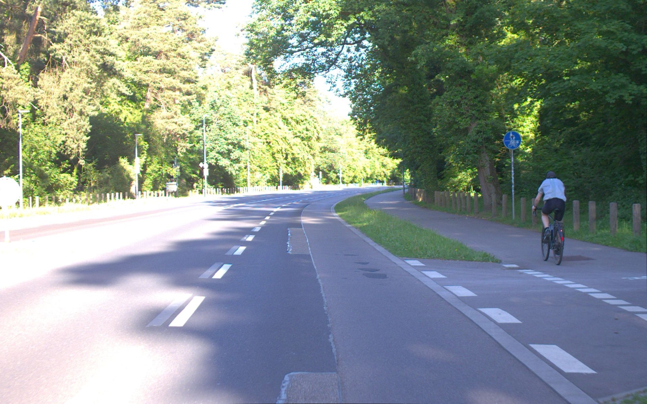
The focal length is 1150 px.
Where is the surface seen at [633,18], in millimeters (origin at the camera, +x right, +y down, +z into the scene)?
(8211, -4708, 30377)

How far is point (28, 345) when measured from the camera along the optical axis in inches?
421

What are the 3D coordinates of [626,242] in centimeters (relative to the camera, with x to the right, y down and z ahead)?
(653, 94, 2473)

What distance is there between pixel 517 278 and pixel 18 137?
50.6 m

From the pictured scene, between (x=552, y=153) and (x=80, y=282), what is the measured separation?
3630cm

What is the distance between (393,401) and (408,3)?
1443 inches

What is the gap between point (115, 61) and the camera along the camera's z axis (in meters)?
65.0

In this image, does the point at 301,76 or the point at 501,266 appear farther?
the point at 301,76

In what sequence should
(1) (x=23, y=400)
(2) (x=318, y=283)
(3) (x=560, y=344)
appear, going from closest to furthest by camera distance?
1. (1) (x=23, y=400)
2. (3) (x=560, y=344)
3. (2) (x=318, y=283)

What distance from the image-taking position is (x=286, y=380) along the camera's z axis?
8846mm

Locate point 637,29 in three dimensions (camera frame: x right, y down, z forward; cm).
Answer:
(797, -424, 2916)

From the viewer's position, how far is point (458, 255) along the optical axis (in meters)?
22.9

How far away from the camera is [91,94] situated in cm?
6438

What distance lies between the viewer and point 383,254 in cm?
2498

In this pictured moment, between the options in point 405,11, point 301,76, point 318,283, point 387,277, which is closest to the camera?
point 318,283

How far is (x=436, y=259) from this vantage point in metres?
22.8

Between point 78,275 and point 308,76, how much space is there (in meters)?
46.1

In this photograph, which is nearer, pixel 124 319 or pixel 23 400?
pixel 23 400

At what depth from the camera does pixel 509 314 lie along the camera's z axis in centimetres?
1302

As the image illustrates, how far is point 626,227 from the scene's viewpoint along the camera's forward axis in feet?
84.2

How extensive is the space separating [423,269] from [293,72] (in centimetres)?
4422

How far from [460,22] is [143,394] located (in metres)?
35.8

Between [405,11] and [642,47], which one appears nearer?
[642,47]
